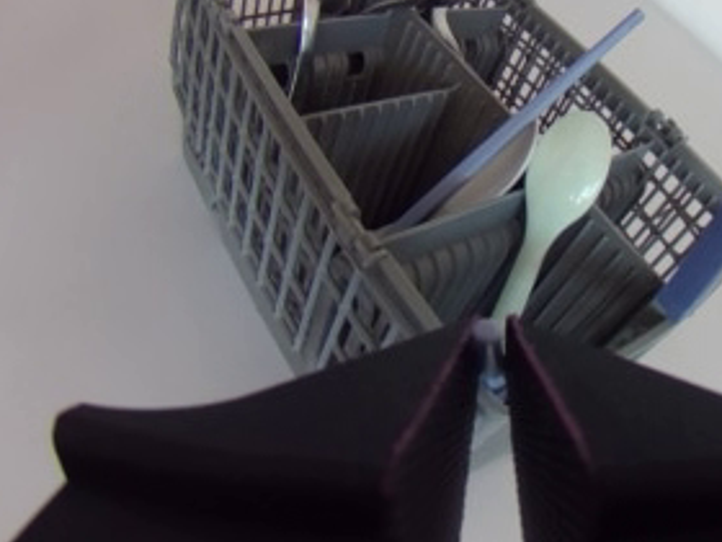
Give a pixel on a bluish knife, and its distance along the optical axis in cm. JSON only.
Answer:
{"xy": [547, 89], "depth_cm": 16.4}

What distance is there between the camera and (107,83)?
0.319m

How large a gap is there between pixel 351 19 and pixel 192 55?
0.069 m

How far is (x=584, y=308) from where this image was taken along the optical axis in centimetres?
17.9

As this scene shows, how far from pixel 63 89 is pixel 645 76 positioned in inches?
19.36

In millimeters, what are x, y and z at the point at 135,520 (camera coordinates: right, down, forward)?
(-21, 22, 46)

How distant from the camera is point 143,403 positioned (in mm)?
226

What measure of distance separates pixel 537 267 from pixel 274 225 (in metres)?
0.086

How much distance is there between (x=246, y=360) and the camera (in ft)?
0.811

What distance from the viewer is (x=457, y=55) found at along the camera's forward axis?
20.0 centimetres

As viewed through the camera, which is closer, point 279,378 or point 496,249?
point 496,249

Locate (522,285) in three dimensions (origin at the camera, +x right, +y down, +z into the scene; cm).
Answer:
(5.2, 0.5, 18.7)

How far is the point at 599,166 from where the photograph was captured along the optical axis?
0.167 metres

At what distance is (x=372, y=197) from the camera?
0.222m

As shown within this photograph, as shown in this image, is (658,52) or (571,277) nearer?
(571,277)

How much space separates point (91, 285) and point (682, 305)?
0.235 m

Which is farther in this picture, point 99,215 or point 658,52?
point 658,52

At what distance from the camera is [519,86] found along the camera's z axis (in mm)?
264

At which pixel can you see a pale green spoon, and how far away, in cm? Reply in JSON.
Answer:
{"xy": [560, 197], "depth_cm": 17.0}
